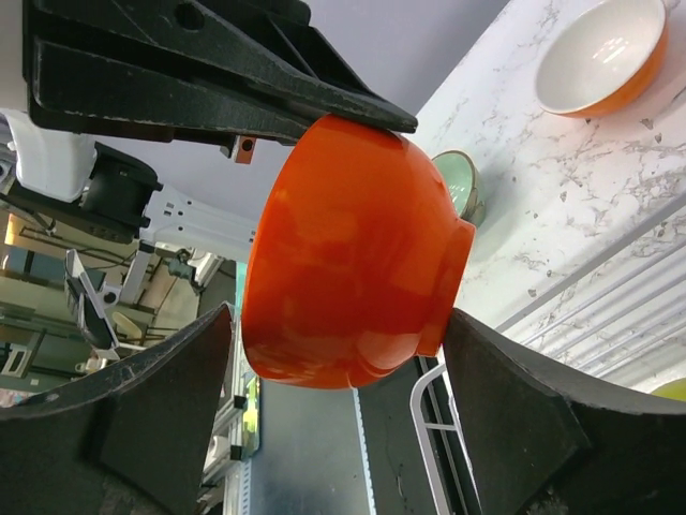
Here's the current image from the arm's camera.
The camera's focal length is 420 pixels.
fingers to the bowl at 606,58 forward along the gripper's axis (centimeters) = 34.2
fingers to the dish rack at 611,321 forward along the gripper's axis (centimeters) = 8.6
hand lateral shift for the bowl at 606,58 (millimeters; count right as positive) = 272
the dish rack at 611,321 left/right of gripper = right
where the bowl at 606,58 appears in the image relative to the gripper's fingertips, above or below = above
